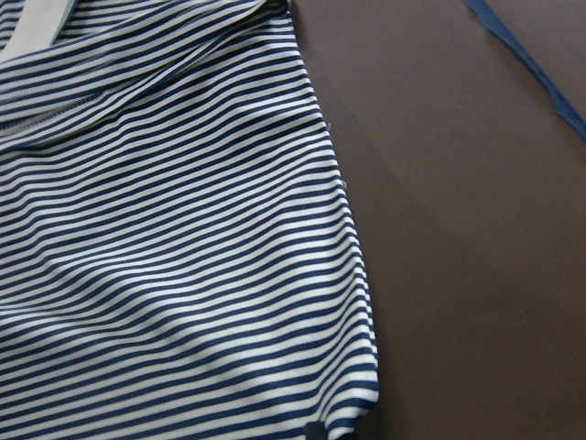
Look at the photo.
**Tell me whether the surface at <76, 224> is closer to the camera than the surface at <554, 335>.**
no

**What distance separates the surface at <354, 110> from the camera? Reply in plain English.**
The z-distance from the camera to the surface at <354, 110> is 10.0 inches.

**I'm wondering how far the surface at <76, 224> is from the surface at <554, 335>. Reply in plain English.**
The segment joining the surface at <554, 335> and the surface at <76, 224> has a length of 11.2 inches.

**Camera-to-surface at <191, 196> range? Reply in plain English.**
The surface at <191, 196> sits 10.3 inches from the camera.

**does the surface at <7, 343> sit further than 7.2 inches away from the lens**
yes

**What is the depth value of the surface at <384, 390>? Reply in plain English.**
Measured from the camera, the surface at <384, 390> is 9.0 inches away.

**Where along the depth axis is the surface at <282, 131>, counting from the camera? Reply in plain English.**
Looking through the camera, the surface at <282, 131> is about 10.0 inches away.

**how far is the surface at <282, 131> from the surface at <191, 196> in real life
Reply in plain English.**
The vector from the surface at <191, 196> to the surface at <282, 131> has a length of 2.7 inches.

